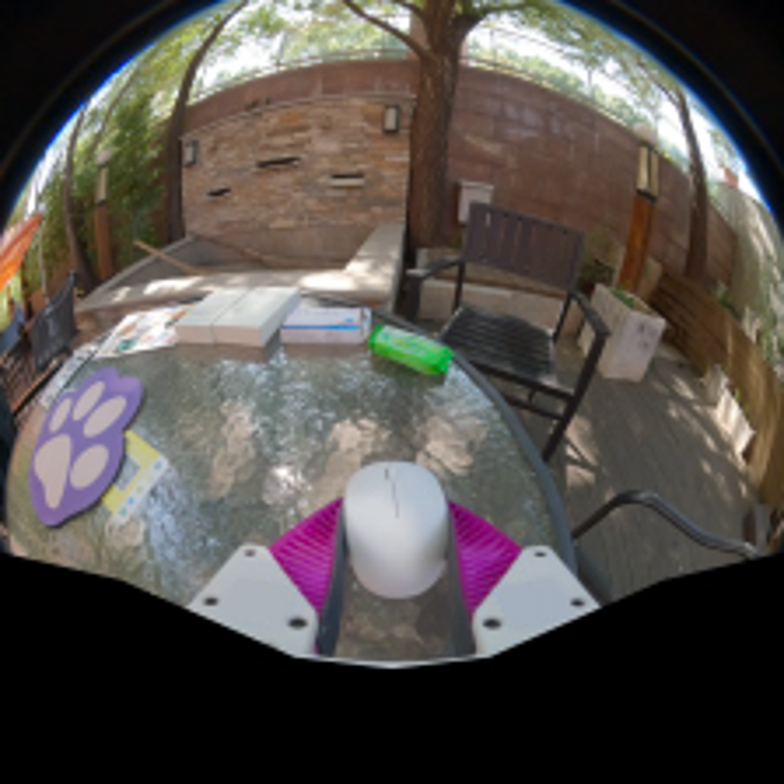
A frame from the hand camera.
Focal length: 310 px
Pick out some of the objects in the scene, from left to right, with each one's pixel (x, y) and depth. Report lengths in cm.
- white box: [197, 323]; 33.8 cm
- white box: [257, 316]; 35.2 cm
- white box: [302, 323]; 35.5 cm
- green bottle: [421, 355]; 32.2 cm
- black metal chair: [502, 348]; 97.4 cm
- white planter box: [635, 330]; 142.3 cm

